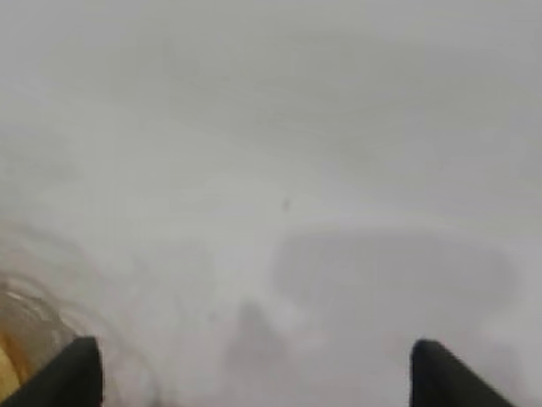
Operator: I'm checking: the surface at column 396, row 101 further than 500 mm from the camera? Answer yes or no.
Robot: No
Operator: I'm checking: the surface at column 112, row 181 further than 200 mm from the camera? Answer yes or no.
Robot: Yes
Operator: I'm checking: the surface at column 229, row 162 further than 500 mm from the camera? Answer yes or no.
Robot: No
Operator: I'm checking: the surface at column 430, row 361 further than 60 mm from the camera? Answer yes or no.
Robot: Yes
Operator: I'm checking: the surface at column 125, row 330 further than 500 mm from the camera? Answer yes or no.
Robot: No
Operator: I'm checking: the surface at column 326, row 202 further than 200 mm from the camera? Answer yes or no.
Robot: Yes
